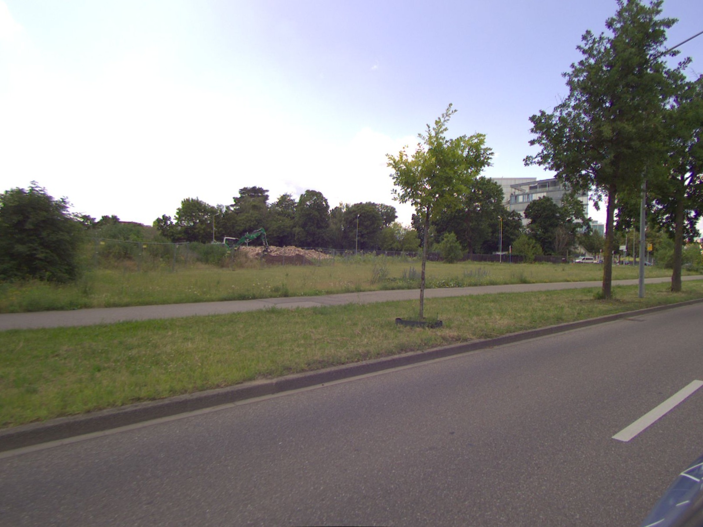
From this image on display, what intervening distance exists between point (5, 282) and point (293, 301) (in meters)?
8.56

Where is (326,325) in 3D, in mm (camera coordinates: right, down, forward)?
(-488, 1180, 8622)

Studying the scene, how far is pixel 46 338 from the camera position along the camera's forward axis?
7099mm

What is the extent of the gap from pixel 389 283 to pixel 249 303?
7.14 meters

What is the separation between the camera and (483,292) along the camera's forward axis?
58.6 feet

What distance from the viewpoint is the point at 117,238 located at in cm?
3144

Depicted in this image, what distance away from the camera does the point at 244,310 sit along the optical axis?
1036cm

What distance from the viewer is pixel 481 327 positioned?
28.1ft

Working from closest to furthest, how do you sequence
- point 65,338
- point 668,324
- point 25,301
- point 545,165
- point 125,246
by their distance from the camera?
1. point 65,338
2. point 25,301
3. point 668,324
4. point 545,165
5. point 125,246

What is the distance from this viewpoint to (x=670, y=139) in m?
13.7

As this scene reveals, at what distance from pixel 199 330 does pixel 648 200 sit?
2128cm

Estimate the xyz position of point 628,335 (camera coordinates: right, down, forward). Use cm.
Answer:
(574, 143, 913)

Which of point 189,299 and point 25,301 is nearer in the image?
point 25,301

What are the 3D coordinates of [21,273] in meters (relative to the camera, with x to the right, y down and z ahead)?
(-10.29, 0.31, 13.43)

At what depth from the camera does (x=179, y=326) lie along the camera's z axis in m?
8.53

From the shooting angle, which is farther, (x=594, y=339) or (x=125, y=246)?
(x=125, y=246)

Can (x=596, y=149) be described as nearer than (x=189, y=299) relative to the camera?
No

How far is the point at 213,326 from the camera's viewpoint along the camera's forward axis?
27.6ft

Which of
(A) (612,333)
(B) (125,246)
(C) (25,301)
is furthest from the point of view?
(B) (125,246)

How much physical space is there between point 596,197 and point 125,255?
89.5 ft

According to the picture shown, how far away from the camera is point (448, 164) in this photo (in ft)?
28.9

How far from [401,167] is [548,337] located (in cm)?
442

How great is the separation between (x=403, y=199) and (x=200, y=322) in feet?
15.8
